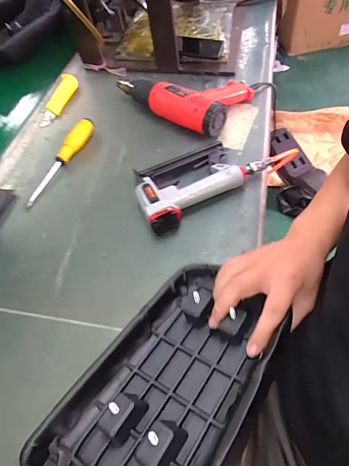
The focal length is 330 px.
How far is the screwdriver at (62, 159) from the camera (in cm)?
64.2
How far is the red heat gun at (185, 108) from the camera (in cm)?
72.2
